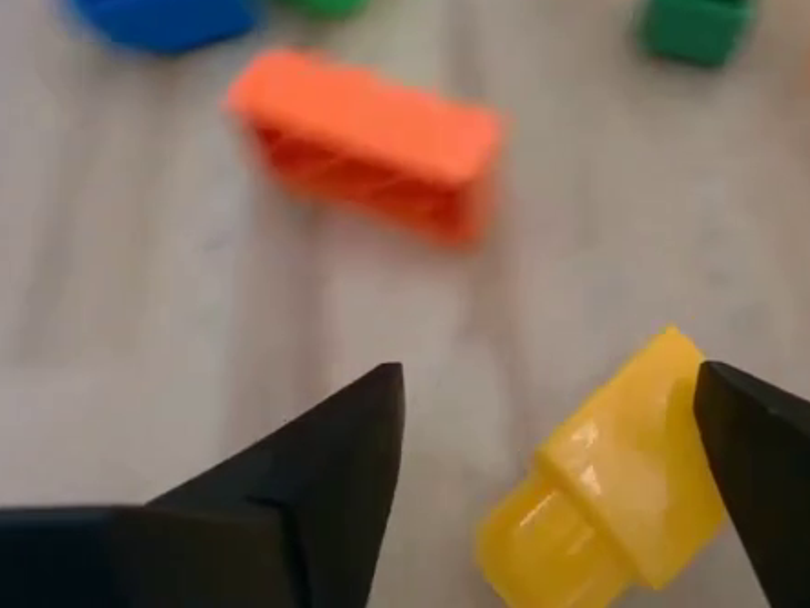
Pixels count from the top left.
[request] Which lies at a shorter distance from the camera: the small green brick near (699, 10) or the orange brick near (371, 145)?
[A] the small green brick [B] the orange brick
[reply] B
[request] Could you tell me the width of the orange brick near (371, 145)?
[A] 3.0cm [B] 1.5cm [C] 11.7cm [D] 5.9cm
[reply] A
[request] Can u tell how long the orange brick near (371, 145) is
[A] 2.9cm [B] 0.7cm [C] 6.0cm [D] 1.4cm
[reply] C
